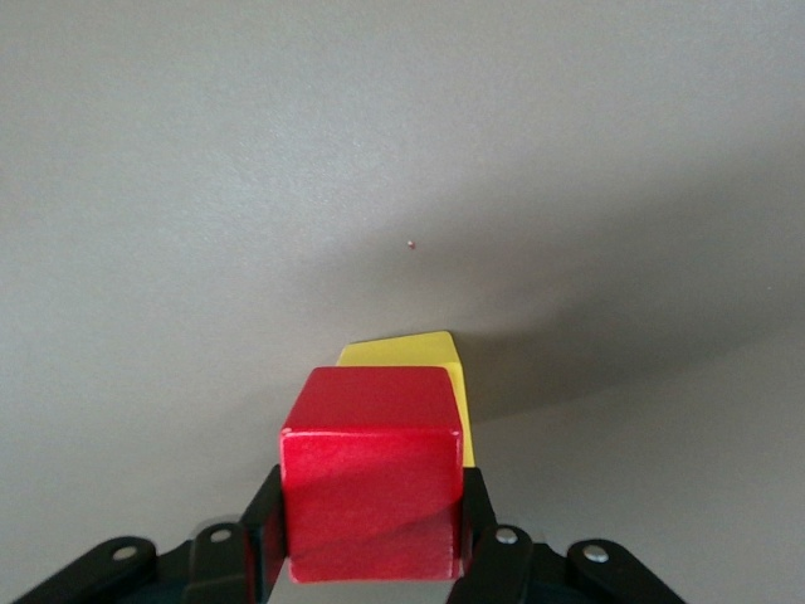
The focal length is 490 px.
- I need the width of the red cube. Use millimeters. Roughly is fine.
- 50 millimeters.
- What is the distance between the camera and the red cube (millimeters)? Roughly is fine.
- 135 millimeters.
